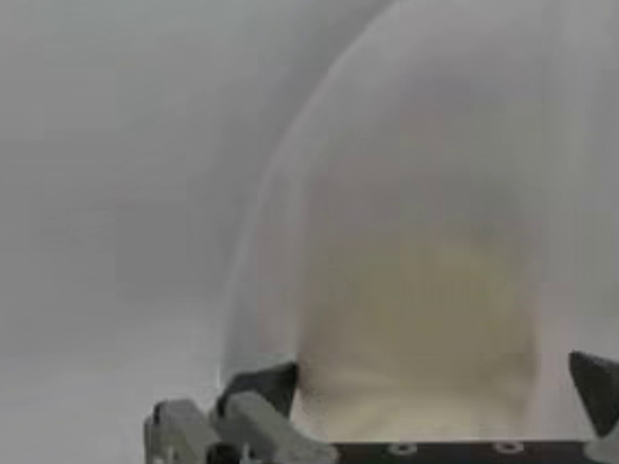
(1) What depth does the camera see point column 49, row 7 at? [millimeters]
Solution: I'd say 241 mm.
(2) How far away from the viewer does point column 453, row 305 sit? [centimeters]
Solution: The depth is 24.4 cm.
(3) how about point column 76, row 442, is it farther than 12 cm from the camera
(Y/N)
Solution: Y
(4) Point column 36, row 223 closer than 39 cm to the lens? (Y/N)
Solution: Y
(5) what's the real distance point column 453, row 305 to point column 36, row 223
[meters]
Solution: approx 0.138 m
